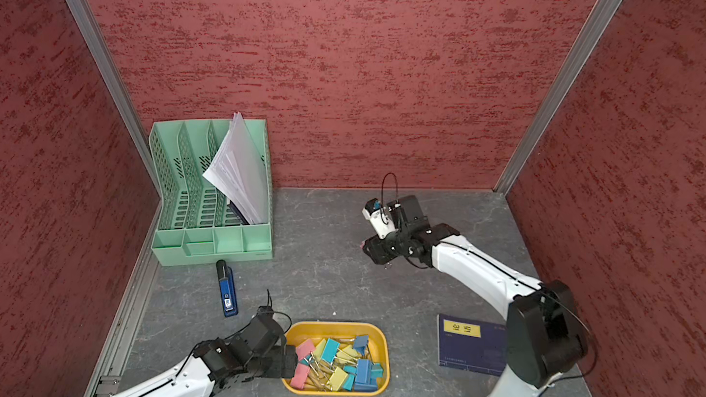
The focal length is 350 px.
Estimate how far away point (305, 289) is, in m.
0.992
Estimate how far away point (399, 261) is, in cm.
105.9
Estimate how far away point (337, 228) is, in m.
1.138
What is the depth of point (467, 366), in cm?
85.6
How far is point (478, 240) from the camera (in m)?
1.106
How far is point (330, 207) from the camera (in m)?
1.191
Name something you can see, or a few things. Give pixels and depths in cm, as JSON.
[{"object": "yellow binder clip", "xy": [336, 380], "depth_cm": 80.4}, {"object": "pale yellow binder clip", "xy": [346, 355], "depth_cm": 84.7}, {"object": "green file organizer", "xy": [193, 211], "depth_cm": 111.1}, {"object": "blue black stapler", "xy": [226, 277], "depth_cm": 97.8}, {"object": "white paper stack", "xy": [238, 168], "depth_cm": 95.6}]
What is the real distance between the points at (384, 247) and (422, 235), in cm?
16.0
